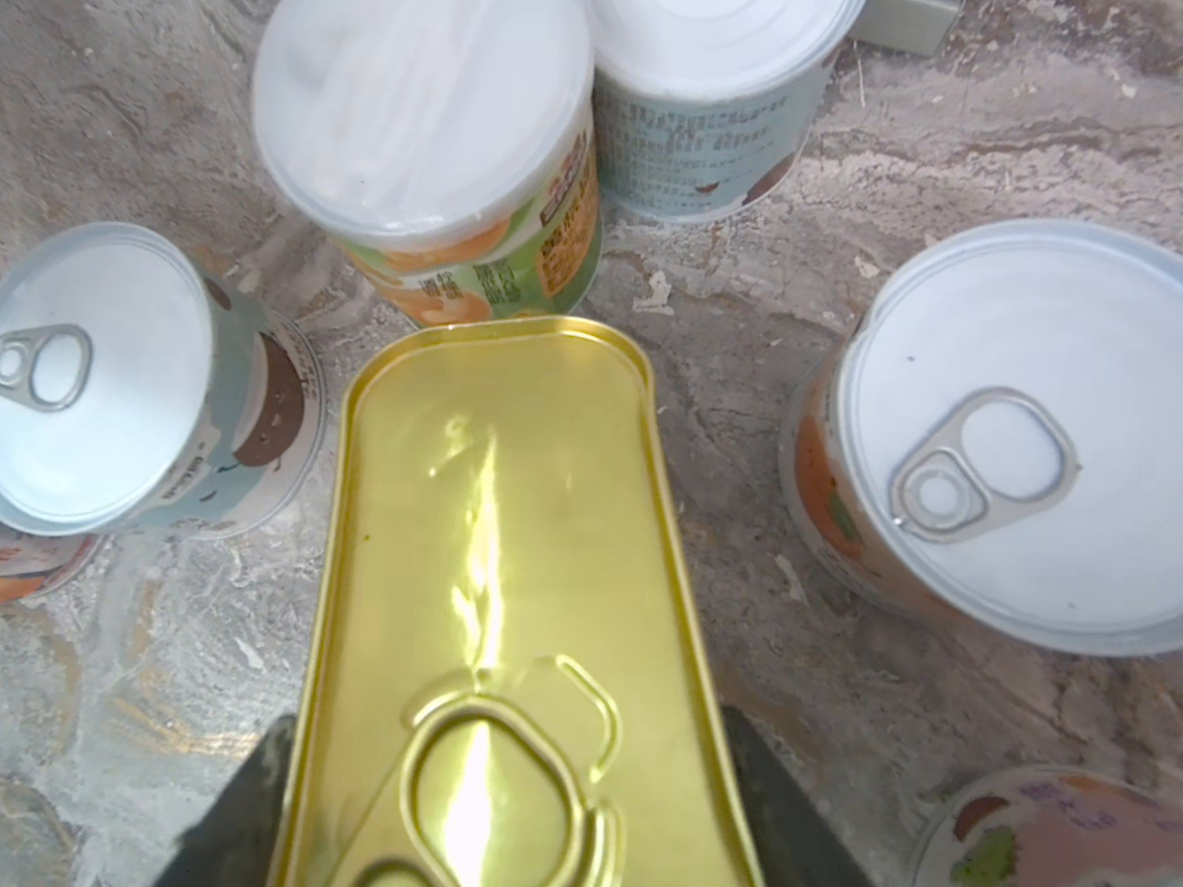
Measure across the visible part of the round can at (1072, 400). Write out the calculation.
Physical size ≈ 7.5 cm
Edge pixels: (1011, 637), (1117, 231)
Size in pixels = √((1117 - 1011)² + (637 - 231)²) = 420 px
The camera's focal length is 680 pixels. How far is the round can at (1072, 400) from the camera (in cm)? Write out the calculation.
Distance from the camera = focal length × physical size / size in pixels = 680 × 7.5 / 420 = 12.1 cm
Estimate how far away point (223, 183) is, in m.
0.252
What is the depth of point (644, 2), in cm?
16.5
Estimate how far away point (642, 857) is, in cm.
7.3
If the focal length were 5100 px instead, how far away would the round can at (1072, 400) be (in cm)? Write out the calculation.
Distance from the camera = focal length × physical size / size in pixels = 5100 × 7.5 / 420 = 91.1 cm
